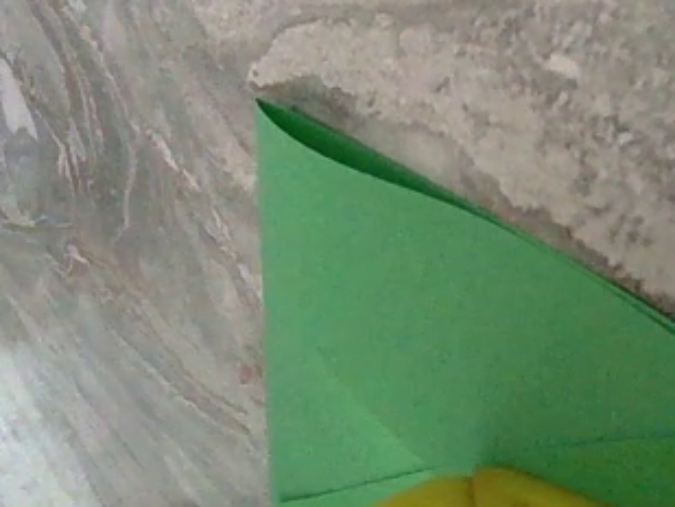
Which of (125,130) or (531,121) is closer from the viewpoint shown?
(531,121)

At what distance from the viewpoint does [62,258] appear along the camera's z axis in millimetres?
208

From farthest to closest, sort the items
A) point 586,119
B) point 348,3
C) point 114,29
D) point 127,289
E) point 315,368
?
1. point 127,289
2. point 114,29
3. point 315,368
4. point 348,3
5. point 586,119

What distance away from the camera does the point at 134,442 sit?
0.21 meters

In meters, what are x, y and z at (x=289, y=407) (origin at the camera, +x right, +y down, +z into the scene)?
(-0.006, 0.021, 0.122)

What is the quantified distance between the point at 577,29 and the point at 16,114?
0.16 metres

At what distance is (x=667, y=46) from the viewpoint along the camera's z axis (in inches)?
2.30

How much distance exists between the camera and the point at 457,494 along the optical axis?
8.6 centimetres

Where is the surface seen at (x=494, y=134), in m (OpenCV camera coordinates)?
(0.014, -0.011, 0.076)

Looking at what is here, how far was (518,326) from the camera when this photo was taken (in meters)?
0.08

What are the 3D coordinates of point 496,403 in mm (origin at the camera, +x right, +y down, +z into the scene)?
(16, 15, 86)

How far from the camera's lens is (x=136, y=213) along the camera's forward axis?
0.16 meters

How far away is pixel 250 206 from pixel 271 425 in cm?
3.2

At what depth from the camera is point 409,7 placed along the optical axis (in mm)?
80

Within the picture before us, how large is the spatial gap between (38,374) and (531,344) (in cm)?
21.8

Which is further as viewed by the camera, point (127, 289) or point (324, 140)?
point (127, 289)

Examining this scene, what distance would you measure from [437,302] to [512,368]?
0.036 ft

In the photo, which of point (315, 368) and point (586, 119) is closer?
point (586, 119)

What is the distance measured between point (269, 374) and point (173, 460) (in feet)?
0.24

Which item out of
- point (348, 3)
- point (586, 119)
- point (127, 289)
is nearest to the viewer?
point (586, 119)

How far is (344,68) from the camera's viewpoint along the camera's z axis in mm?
92

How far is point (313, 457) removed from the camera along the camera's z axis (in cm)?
12.2

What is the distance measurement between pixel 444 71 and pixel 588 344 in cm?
2.8
